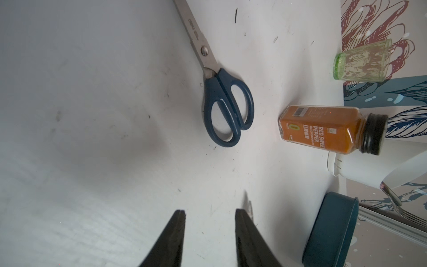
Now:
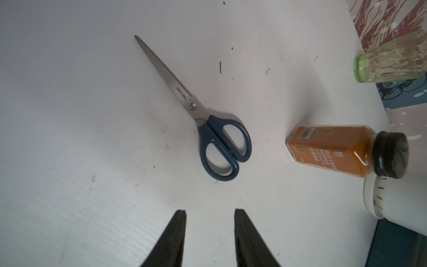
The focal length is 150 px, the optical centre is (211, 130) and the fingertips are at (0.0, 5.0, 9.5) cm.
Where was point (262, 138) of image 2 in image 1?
[261, 109]
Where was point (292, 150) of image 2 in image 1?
[283, 127]
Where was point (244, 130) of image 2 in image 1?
[249, 95]
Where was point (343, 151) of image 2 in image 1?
[337, 128]
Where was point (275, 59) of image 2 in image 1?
[283, 30]
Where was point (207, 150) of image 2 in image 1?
[212, 108]
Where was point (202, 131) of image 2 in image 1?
[210, 85]
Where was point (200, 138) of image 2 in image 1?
[205, 93]
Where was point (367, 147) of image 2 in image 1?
[358, 126]
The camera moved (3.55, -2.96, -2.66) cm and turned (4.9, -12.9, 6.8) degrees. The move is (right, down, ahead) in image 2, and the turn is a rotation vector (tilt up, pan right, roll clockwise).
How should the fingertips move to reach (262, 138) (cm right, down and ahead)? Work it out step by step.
Match in image 1: (261, 109)
Lens distortion: small
Without the rotation = (261, 109) rotated by (-4.9, 12.9, -6.8) degrees = (299, 112)
Parallax in x = 299 - 262 = 37 px
Pixels from centre = 299 - 211 = 88 px
Depth = (focal length * move right - pixels from centre * move ahead) / parallax = (150 * 3.55 - 88 * (-2.66)) / 37 = (532.5 - (-234.08)) / 37 = 766.58 / 37 = 20.7 cm
Right of the camera: about 7.2 cm
Down from the camera: about 0.9 cm
Offset = (right, down, depth) - fingertips = (7.2, 0.9, 20.7) - (0.0, 5.0, 9.5) = (7.2, -4.1, 11.2) cm
Between the fingers? no
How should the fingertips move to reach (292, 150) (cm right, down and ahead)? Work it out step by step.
Match in image 1: (283, 127)
Lens distortion: small
Without the rotation = (283, 127) rotated by (-4.9, 12.9, -6.8) degrees = (330, 128)
Parallax in x = 330 - 292 = 38 px
Pixels from centre = 330 - 211 = 119 px
Depth = (focal length * move right - pixels from centre * move ahead) / parallax = (150 * 3.55 - 119 * (-2.66)) / 38 = (532.5 - (-316.54)) / 38 = 849.04 / 38 = 22.3 cm
Right of the camera: about 12.1 cm
Down from the camera: about 2.8 cm
Offset = (right, down, depth) - fingertips = (12.1, 2.8, 22.3) - (0.0, 5.0, 9.5) = (12.1, -2.2, 12.8) cm
Between the fingers? no
